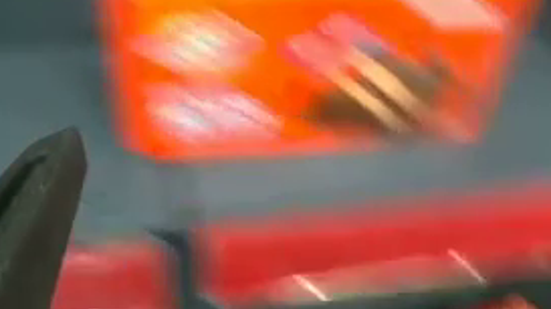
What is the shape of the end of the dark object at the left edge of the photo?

It tapers to a blunt point.

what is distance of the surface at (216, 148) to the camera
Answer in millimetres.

328 millimetres.

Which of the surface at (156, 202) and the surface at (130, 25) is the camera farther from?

The surface at (156, 202).

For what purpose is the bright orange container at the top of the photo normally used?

It is normally used to hold and store small items.

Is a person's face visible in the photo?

No, it is not.

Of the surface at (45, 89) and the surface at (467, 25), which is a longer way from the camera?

The surface at (45, 89).

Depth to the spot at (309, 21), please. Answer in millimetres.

278 millimetres.

